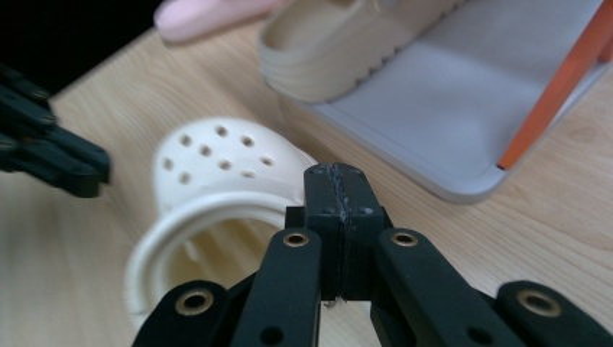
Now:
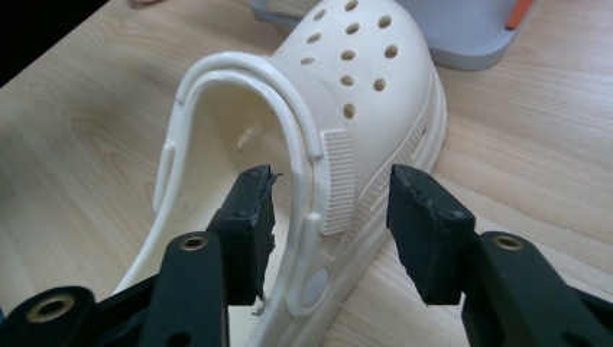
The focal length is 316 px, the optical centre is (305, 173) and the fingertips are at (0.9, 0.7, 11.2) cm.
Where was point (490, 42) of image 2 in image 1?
[479, 178]
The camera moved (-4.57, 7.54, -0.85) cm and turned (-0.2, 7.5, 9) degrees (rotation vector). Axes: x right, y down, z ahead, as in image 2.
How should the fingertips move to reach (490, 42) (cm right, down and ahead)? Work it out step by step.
Match in image 1: (479, 178)
Lens distortion: small
Corrected for the turn = (479, 178) rotated by (0.2, -7.5, -9) degrees = (427, 154)
Parallax in y = 154 - 42 = 112 px
Pixels from centre = 154 - 173 = -19 px
Depth = (focal length · move down - pixels from centre · move ahead) / parallax = (316 · 7.54 - (-19) · (-0.85)) / 112 = (2382.64 - 16.15) / 112 = 2366.49 / 112 = 21.1 cm
Right of the camera ≈ 12.5 cm
Down from the camera ≈ -8.8 cm
Offset = (right, down, depth) - fingertips = (12.5, -8.8, 21.1) - (0.9, 0.7, 11.2) = (11.6, -9.5, 9.9) cm
If I closed now, would that point be between the fingertips? no
